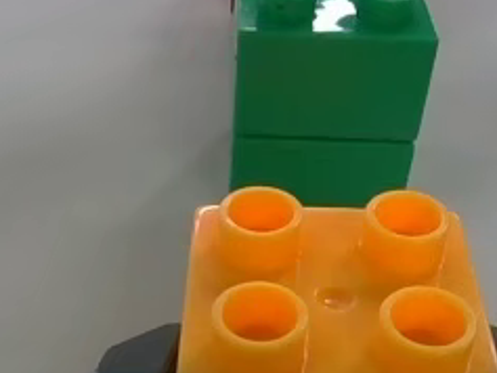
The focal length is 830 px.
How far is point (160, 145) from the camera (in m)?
0.167
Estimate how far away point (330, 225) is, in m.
0.094
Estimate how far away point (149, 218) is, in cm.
15.2
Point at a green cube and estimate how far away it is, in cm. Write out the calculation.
Pixel: (338, 42)
Opposite edges: (238, 33), (437, 41)
Size in pixels = sqrt((437 - 238)^2 + (41 - 33)^2) = 199 px
Physical size ≈ 3.3 cm
Distance = focal length * physical size / size in pixels = 830 * 3.3 / 199 = 13.8 cm
